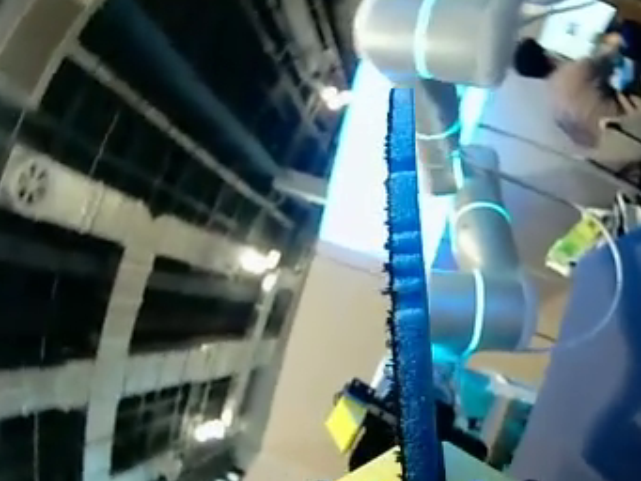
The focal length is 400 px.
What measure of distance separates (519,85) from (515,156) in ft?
1.465

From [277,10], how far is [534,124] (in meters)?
4.040

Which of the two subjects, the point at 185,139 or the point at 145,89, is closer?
the point at 145,89

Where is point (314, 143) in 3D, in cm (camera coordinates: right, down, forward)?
(-14.1, -157.9, 642.6)

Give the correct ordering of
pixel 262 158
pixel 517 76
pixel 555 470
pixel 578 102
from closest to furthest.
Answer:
1. pixel 555 470
2. pixel 578 102
3. pixel 517 76
4. pixel 262 158

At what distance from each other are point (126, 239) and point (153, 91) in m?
1.577

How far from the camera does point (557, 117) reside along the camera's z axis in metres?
1.775

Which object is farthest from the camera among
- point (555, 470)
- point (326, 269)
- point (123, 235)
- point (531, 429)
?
point (123, 235)

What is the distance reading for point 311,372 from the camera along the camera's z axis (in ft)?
8.319

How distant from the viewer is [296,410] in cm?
256.7

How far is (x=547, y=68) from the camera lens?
172.8cm

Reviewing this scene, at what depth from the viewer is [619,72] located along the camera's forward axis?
5.059 feet

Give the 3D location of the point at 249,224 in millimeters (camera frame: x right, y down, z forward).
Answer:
(-1080, -251, 5925)

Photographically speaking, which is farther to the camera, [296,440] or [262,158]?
[262,158]

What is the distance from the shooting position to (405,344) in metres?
0.073

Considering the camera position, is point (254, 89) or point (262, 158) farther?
point (262, 158)

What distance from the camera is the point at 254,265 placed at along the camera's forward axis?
628.5cm

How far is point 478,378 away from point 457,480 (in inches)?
70.94

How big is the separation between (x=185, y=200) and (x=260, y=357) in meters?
3.083

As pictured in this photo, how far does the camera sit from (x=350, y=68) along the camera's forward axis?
5.840m

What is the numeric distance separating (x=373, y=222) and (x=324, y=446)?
61.52 inches

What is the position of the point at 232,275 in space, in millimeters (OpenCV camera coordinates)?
(-1341, 485, 5882)

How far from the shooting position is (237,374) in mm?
6493
